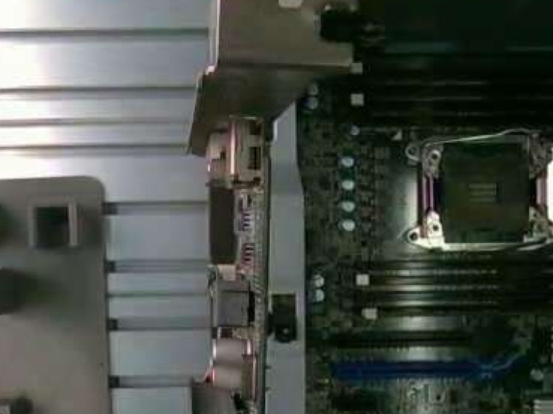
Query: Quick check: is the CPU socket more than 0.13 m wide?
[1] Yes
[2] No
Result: [2] No
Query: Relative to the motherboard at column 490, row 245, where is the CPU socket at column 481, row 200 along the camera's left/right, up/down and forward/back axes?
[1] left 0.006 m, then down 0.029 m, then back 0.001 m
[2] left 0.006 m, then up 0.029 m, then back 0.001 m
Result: [2] left 0.006 m, then up 0.029 m, then back 0.001 m
